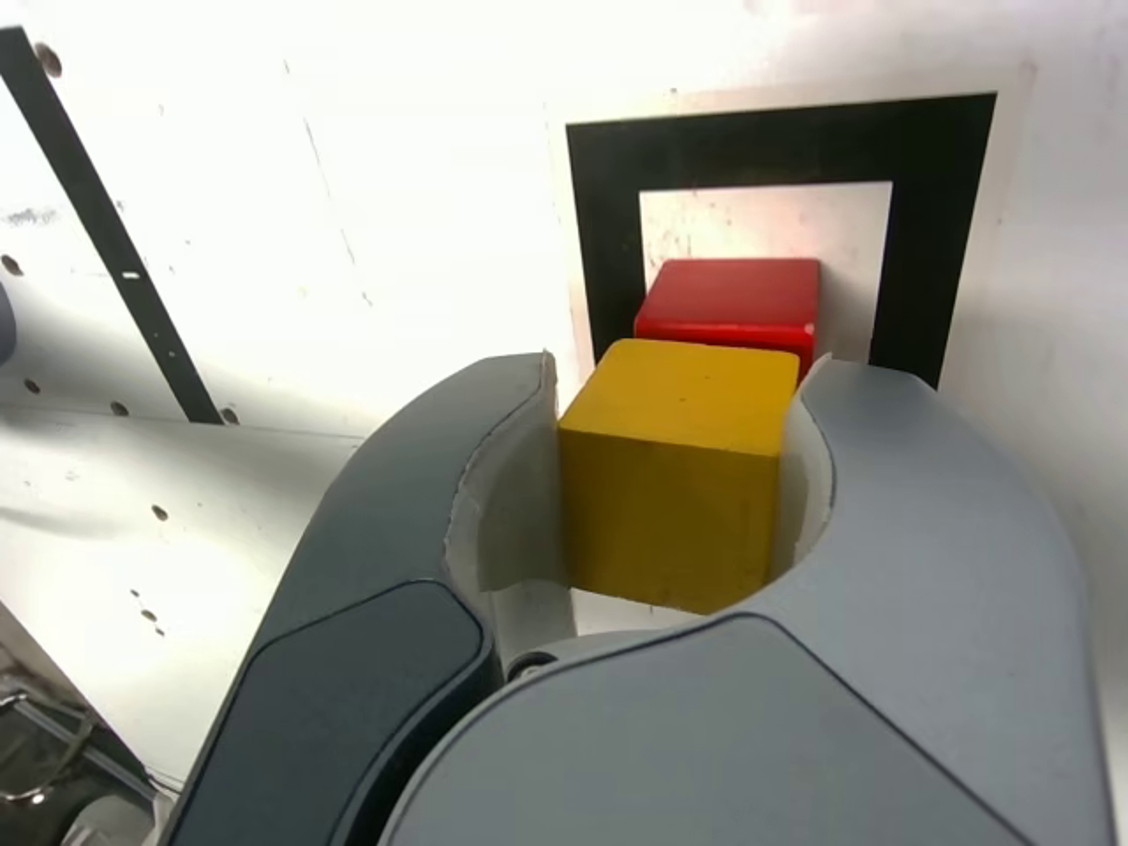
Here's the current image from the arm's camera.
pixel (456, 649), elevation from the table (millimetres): 144
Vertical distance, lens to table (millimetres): 180
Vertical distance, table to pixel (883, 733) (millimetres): 146
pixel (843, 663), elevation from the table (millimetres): 140
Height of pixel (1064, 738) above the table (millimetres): 142
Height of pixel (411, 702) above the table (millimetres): 150
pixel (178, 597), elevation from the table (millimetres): 0
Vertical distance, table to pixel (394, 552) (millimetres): 134
